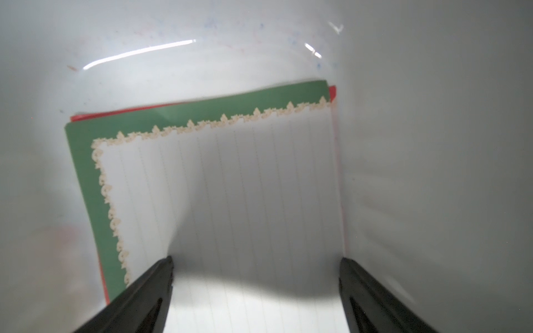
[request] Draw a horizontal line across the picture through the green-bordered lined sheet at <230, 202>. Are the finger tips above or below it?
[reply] Below
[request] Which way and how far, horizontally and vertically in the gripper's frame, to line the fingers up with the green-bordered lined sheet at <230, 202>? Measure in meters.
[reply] Left by 0.015 m, up by 0.029 m
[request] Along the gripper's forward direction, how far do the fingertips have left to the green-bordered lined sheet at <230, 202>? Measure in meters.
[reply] 0.014 m
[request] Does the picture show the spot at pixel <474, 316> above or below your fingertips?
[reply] Below
